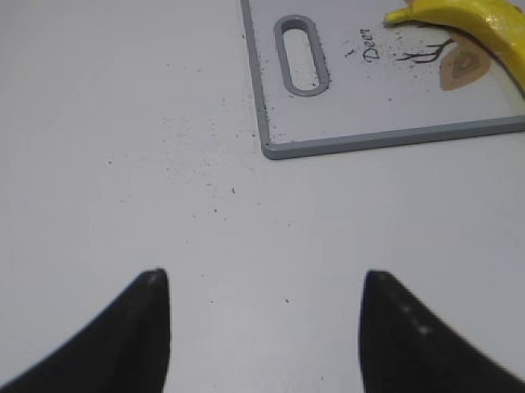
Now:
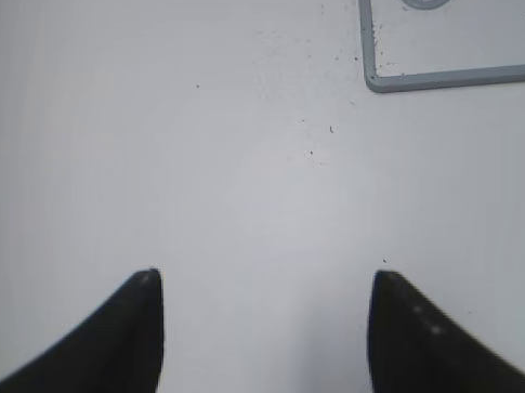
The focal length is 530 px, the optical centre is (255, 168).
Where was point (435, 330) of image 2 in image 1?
on the gripper
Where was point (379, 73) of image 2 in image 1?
[273, 141]
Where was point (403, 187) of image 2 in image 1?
[300, 233]
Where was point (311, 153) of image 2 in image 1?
[215, 210]
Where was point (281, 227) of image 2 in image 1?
[187, 277]
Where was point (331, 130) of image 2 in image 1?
[233, 190]
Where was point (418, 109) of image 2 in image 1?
[308, 170]
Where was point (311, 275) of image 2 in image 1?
[216, 319]
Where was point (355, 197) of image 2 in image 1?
[257, 244]
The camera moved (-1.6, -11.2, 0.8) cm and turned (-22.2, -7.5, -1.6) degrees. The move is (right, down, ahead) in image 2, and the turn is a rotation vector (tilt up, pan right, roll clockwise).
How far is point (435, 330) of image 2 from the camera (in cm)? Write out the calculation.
Match in image 1: it moves with the camera, so can't triangulate
Estimated depth: about 9.0 cm
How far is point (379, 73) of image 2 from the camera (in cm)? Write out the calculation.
Match in image 1: (273, 141)
Lens distortion: small
Corrected for the turn = (273, 141) rotated by (22.2, 7.5, 1.6) degrees = (354, -81)
Shift in y = -81 - 73 = -154 px
Pixels from centre = -81 - 168 = -249 px
Depth = (focal length * move down - pixels from centre * move ahead) / shift = (530 * (-11.2) - (-249) * 0.8) / (-154) = (-5936 - (-199.2)) / (-154) = -5736.8 / (-154) = 37.3 cm
